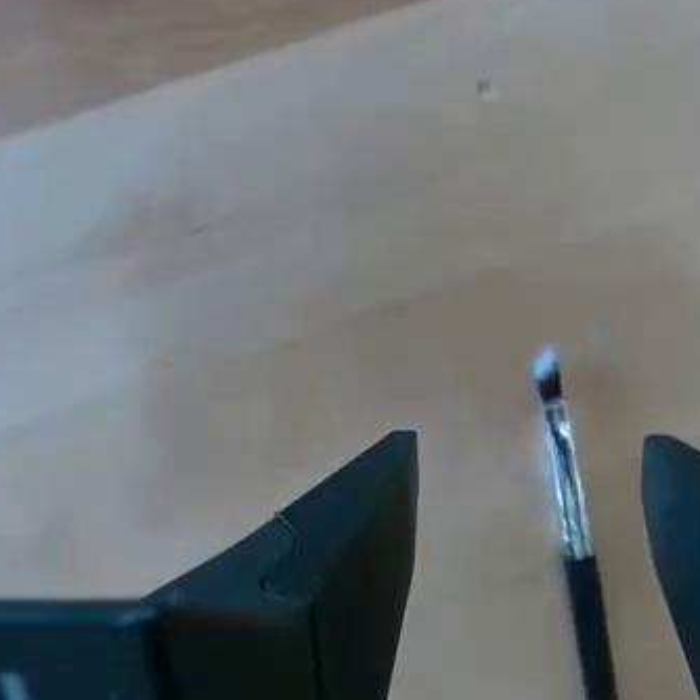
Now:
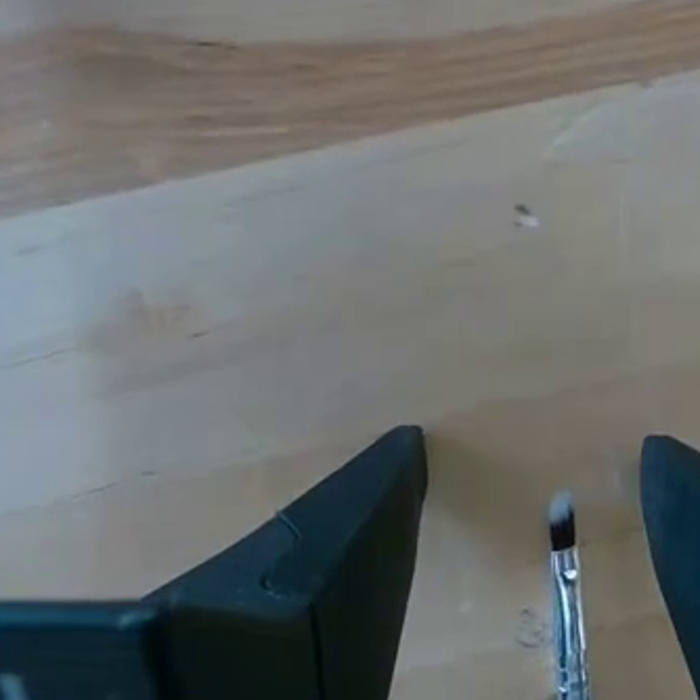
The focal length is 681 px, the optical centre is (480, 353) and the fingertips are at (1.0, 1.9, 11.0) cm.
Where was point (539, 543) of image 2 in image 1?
[529, 399]
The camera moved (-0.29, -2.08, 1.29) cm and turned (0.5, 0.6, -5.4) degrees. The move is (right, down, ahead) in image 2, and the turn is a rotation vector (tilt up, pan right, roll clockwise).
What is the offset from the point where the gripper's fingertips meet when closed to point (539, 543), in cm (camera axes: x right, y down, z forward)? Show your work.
Match in image 1: (529, 399)
Lens distortion: small
Without the rotation = (529, 399) rotated by (-0.5, -0.6, 5.4) degrees = (517, 409)
Parallax in y = 409 - 543 = -134 px
Pixels from centre = 409 - 353 = 56 px
Depth = (focal length · move down - pixels from centre · move ahead) / parallax = (681 · (-2.08) - 56 · 1.29) / (-134) = (-1416.48 - 72.24) / (-134) = -1488.72 / (-134) = 11.1 cm
Right of the camera = (x - centre x) · depth / focal length = (539 - 480) · 11.1 / 681 = 1.0 cm
Down from the camera = (y - centre y) · depth / focal length = (543 - 353) · 11.1 / 681 = 3.1 cm
From the fingertips = (right, down, depth) - fingertips = (1.0, 3.1, 11.1) - (1.0, 1.9, 11.0) = (0.0, 1.2, 0.1) cm
Would closing now pinch that exact spot? maybe
